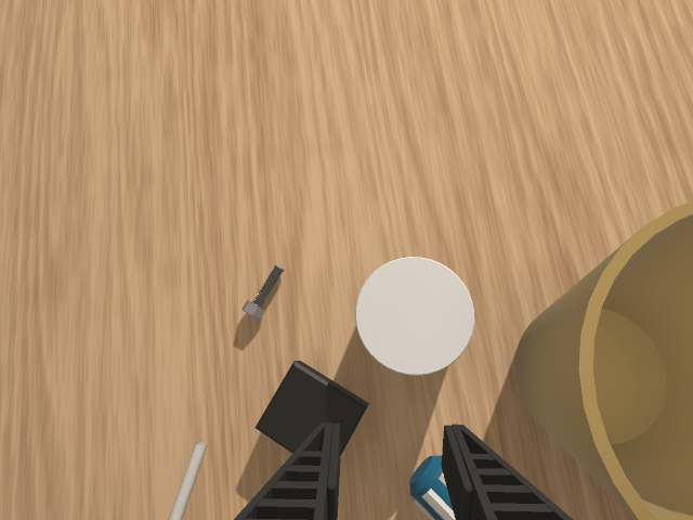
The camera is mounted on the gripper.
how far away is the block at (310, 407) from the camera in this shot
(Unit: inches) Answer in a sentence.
The block at (310, 407) sits 6.9 inches from the camera.
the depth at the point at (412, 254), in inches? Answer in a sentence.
From the lens, the point at (412, 254) is about 8.0 inches away.
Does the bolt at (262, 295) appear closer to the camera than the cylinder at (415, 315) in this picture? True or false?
False
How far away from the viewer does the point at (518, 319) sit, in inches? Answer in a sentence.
Seen from the camera, the point at (518, 319) lies at a depth of 7.6 inches.
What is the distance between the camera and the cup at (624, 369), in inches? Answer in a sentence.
The cup at (624, 369) has a depth from the camera of 7.0 inches.
